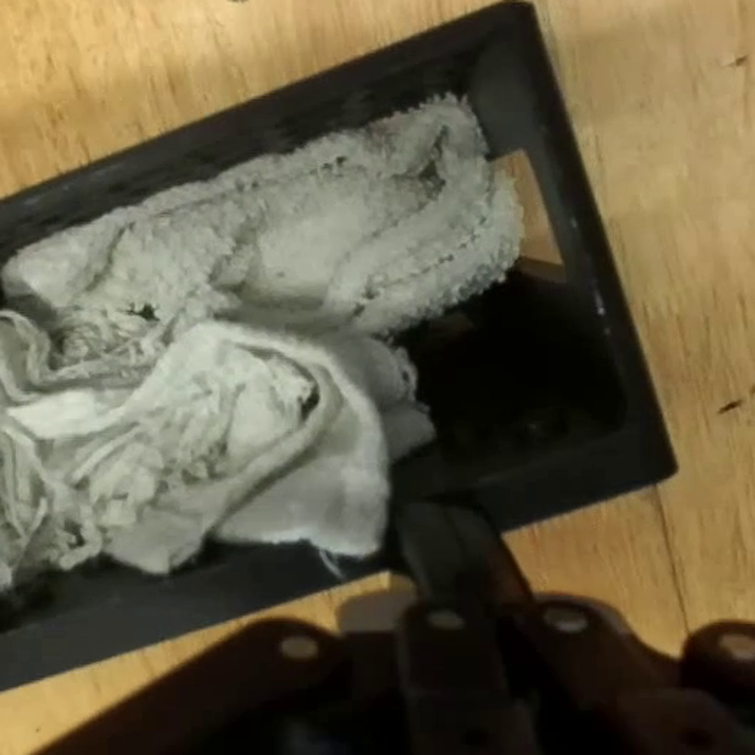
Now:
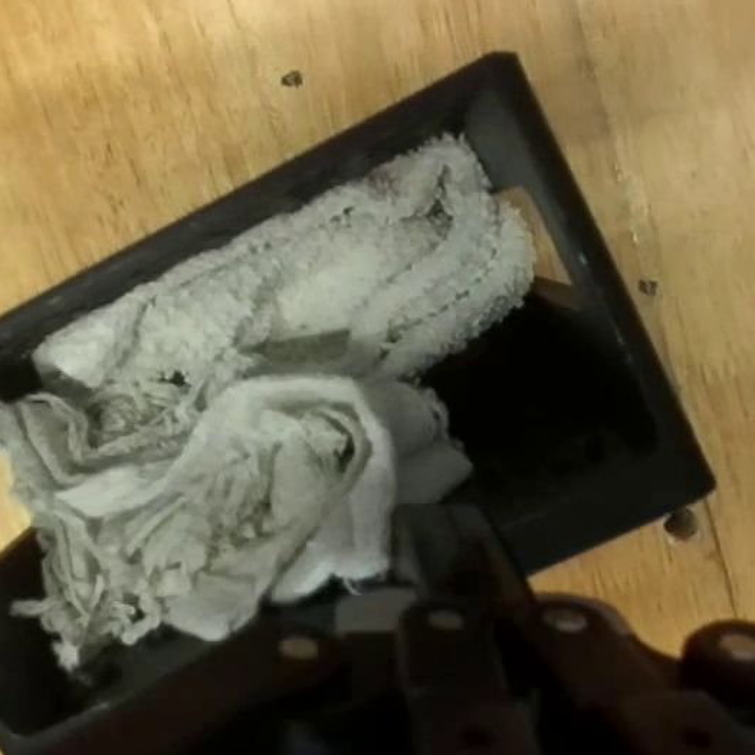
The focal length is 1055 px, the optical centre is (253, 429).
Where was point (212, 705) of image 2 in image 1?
on the gripper
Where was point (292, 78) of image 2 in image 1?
out of view
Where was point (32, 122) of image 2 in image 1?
out of view
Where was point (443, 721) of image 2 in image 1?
on the gripper
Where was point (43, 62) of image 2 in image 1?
out of view
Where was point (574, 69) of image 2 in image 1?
out of view
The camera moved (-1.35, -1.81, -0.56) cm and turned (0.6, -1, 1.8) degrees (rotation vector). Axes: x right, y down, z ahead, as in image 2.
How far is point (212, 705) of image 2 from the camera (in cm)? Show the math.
Same point in image 1: it moves with the camera, so can't triangulate
Depth ≈ 10.8 cm
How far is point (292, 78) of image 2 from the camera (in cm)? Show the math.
Same point in image 1: out of view, so can't triangulate
Depth ≈ 29.4 cm
